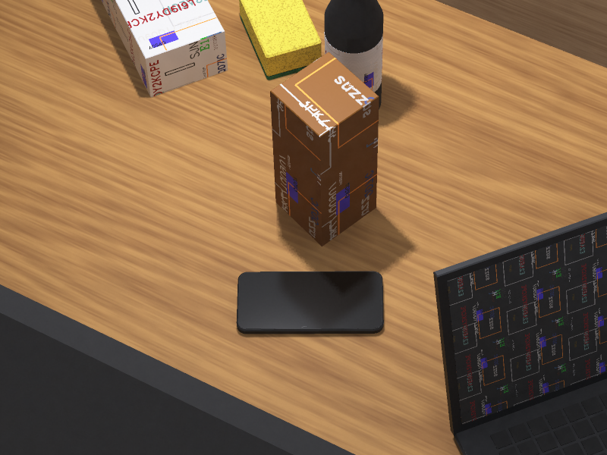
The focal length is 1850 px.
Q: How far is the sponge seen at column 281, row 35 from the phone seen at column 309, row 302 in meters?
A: roughly 0.32 m
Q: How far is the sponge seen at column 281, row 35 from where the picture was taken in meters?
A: roughly 1.99 m
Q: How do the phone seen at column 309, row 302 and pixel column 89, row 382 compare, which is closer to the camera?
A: pixel column 89, row 382
